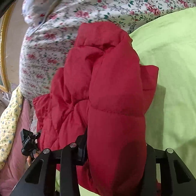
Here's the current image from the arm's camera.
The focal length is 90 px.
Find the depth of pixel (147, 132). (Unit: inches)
5.4 in from the camera.
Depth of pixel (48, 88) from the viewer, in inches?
Depth: 21.0 in.
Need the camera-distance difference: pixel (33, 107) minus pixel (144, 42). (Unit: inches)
Something like 20.3 in.
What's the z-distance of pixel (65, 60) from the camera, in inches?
Somewhere near 14.4 in.
